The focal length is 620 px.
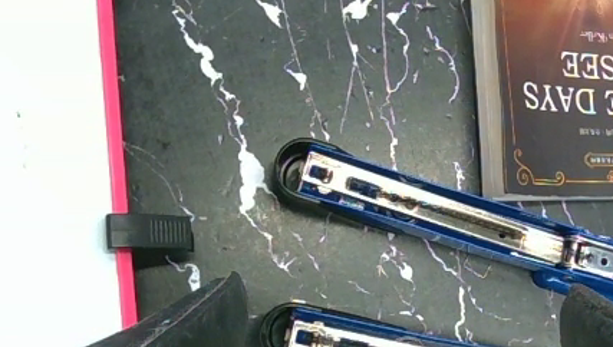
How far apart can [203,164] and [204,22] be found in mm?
66

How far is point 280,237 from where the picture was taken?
28.8 cm

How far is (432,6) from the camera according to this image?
31.6cm

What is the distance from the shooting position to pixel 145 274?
0.916 ft

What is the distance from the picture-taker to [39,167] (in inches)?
8.91

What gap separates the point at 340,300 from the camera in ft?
0.937

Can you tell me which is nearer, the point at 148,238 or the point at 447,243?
the point at 148,238

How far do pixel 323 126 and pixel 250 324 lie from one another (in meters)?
0.097

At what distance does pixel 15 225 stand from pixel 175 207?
0.077m

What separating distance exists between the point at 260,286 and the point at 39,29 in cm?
13.2

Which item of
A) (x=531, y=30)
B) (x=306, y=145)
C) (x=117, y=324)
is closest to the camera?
(x=117, y=324)

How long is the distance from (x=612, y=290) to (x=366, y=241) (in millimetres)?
123

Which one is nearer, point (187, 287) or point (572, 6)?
point (187, 287)

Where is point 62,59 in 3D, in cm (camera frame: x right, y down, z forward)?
(-8.4, -4.0, 23.8)

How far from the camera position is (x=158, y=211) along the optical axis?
284mm

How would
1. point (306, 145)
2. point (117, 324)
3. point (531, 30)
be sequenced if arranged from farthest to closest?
point (531, 30)
point (306, 145)
point (117, 324)

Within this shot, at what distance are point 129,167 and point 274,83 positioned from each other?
2.93 inches

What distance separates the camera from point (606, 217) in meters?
0.306

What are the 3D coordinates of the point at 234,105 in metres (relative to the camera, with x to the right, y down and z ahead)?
(-0.031, -0.031, 0.296)

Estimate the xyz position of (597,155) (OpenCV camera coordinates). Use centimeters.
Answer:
(14.8, -1.0, 29.9)

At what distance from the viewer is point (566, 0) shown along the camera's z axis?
0.310 meters

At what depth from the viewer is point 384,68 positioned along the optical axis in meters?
0.307
